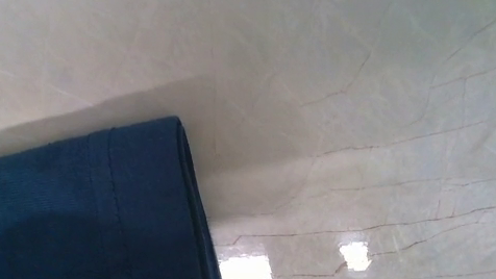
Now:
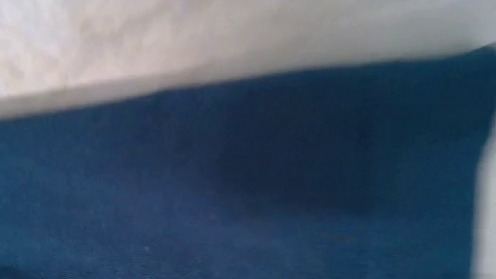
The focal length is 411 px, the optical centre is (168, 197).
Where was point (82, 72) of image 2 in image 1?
out of view
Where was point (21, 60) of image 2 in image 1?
out of view
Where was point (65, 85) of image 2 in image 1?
out of view
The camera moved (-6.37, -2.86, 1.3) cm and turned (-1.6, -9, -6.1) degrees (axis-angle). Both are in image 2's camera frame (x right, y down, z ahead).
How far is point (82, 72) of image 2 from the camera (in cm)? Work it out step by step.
In image 1: out of view, so can't triangulate
Depth ≈ 12.3 cm
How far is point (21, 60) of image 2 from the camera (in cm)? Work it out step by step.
In image 1: out of view, so can't triangulate
Depth ≈ 12.8 cm
